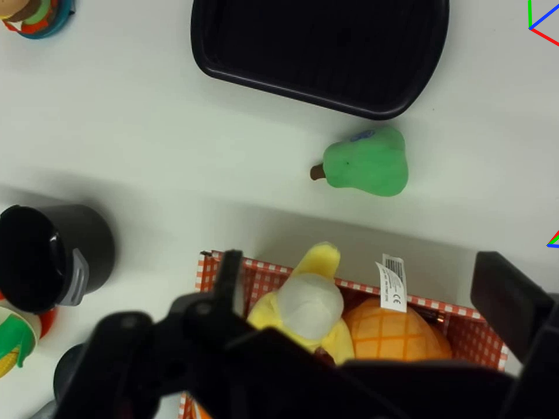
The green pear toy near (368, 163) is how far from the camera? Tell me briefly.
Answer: I'd estimate 0.395 meters.
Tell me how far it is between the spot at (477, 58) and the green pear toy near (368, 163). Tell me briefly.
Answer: I'd say 0.151 meters.
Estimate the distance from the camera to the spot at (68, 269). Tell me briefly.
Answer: Close to 0.428 meters.
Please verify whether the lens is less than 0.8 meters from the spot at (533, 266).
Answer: yes
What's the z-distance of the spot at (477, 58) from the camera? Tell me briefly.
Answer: About 0.414 meters from the camera.
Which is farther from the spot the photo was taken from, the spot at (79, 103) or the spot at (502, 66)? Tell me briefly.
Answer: The spot at (79, 103) is the farther one.
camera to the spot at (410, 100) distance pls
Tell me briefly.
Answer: It's 0.411 meters away.
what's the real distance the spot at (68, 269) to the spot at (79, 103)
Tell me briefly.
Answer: I get 0.205 meters.
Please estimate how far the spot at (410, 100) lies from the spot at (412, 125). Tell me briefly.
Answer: About 0.029 meters.
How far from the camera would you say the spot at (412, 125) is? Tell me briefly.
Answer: It's 0.430 meters away.
